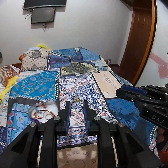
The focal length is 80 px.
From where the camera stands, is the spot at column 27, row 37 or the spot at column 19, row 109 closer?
the spot at column 19, row 109

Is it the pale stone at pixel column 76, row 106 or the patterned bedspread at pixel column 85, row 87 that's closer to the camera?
the pale stone

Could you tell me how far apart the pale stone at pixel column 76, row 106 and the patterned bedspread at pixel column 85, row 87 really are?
3.6 in

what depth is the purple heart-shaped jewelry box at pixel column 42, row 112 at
8.0 in

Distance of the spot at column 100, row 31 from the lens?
55.6 in

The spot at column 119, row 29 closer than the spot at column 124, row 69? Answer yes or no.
yes

